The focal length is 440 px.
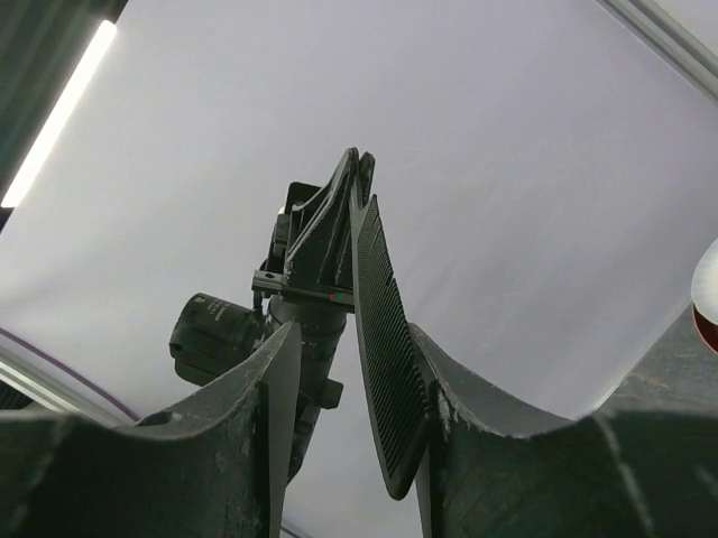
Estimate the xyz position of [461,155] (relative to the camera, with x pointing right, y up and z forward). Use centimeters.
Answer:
(16.0, 17.6, 66.9)

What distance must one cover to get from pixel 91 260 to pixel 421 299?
21.15 inches

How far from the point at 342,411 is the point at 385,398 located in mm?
680

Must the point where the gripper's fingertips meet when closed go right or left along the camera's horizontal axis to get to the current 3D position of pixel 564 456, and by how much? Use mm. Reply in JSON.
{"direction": "right", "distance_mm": 21}

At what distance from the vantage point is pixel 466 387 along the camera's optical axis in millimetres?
89

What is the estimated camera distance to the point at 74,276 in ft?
2.320

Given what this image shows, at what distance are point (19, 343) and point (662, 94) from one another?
1.100 meters

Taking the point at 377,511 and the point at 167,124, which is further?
the point at 377,511

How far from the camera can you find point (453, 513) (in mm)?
75

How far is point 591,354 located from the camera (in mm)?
734

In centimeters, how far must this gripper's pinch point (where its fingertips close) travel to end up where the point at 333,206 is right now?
11.2

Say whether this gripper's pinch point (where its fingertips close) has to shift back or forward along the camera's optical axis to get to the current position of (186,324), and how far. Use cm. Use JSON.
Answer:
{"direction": "forward", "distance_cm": 18.1}

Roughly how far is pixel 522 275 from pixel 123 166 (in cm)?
64.9

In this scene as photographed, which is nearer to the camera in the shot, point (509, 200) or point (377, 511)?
point (509, 200)

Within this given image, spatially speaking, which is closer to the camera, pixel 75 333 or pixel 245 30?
pixel 245 30

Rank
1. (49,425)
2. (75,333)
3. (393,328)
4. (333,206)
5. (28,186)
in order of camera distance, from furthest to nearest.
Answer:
(75,333) → (28,186) → (333,206) → (393,328) → (49,425)

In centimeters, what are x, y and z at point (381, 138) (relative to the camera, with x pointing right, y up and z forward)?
(3.8, 19.9, 66.4)

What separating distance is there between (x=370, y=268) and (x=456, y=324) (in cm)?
60.3

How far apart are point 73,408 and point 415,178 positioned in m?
0.663

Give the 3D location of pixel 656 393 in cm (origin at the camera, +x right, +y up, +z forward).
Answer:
(41.4, -17.1, 60.0)

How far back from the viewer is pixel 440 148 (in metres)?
0.667

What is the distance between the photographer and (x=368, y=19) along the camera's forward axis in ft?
2.055

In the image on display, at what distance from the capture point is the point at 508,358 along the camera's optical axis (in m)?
0.739

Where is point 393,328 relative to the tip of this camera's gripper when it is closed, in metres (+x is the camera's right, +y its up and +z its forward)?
(0.012, 0.003, -0.020)

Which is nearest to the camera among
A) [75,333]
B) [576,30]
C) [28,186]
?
[576,30]

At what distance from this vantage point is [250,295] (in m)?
0.712

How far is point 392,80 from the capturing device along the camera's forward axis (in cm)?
64.5
